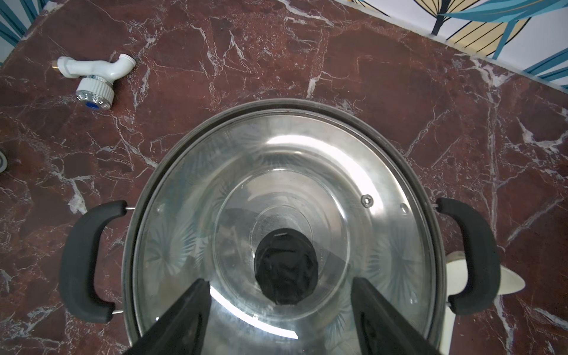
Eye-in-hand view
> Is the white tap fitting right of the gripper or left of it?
Easy: left.
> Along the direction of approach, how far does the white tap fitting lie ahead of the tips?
Close to 22.5 cm.
